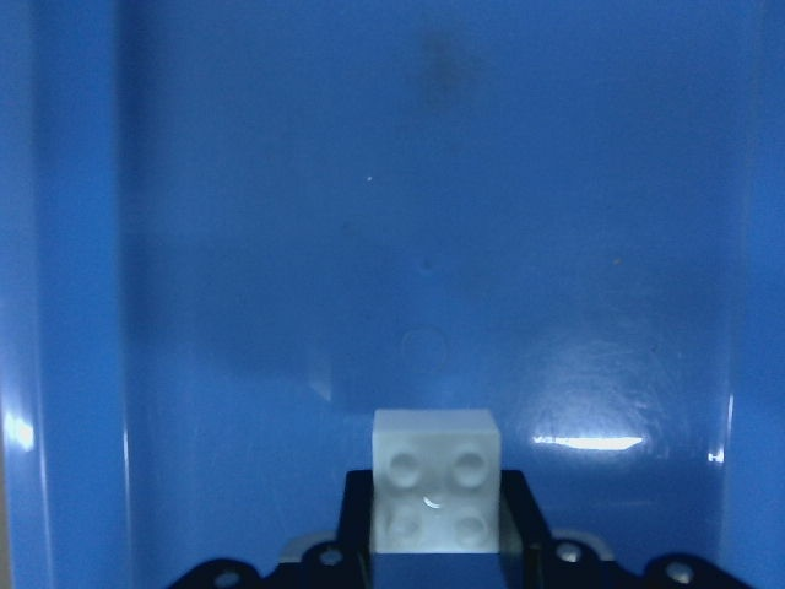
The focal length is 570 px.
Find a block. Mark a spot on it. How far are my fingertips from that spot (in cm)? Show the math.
Where the fingertips would meet: pixel (439, 500), depth ≈ 16.0 cm
Block: pixel (437, 459), depth ≈ 14.7 cm
Ahead = object depth - fingertip depth = 14.7 - 16.0 = -1.3 cm
Right of the fingertips ≈ -0.2 cm
Down from the fingertips ≈ -1.6 cm
Distance = √(ahead² + right² + down²) = √((-1.3)² + (-0.2)² + (-1.6)²) = 2.1 cm
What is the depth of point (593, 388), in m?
0.196
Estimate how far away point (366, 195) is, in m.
0.189
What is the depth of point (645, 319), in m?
0.193
